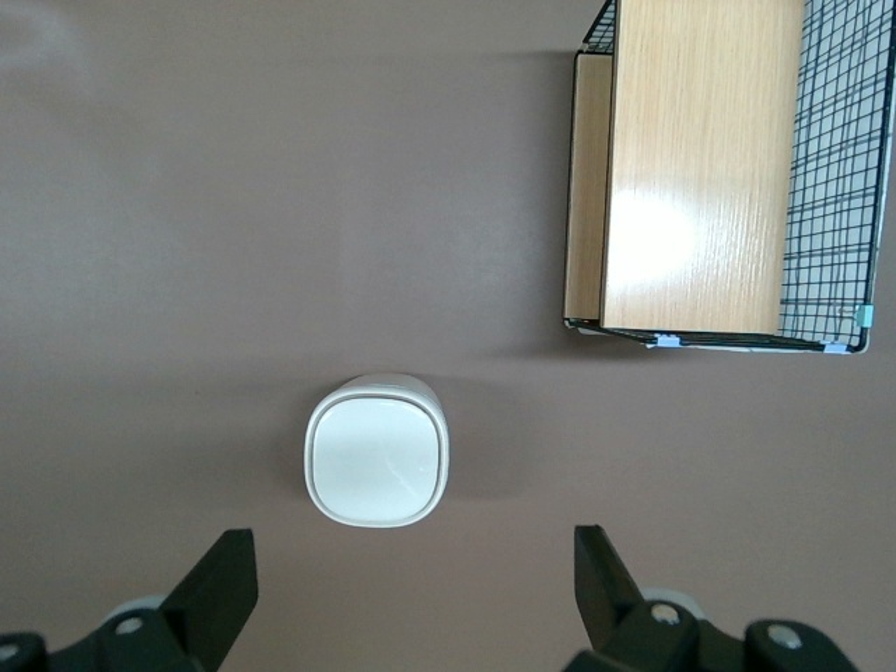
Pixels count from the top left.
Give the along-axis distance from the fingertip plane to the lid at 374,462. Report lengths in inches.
Close to 12.9 in.

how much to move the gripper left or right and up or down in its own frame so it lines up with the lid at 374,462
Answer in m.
Shift 0.065 m left and 0.105 m down.

